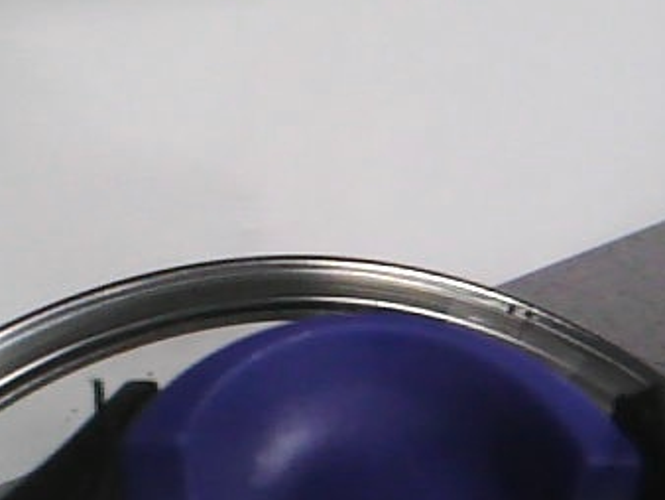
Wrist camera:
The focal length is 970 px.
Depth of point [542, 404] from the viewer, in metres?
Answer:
about 0.116 metres
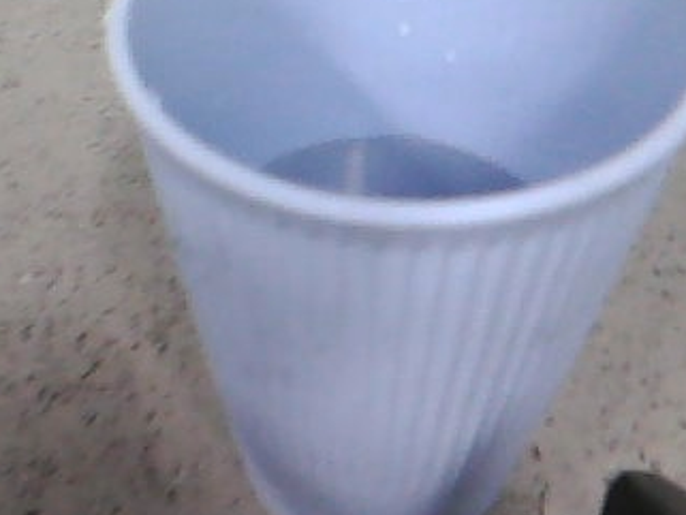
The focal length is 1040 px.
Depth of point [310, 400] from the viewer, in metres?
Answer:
about 0.151 metres
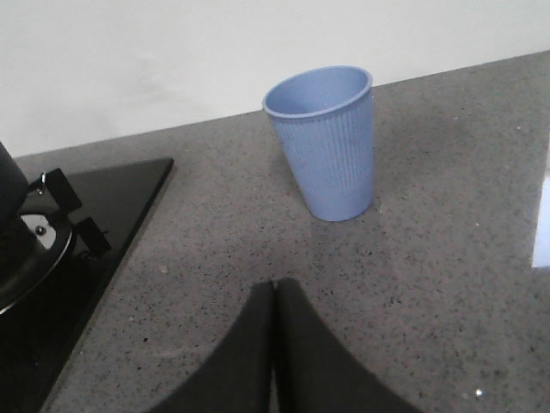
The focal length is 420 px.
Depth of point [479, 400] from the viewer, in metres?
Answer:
about 0.215 metres
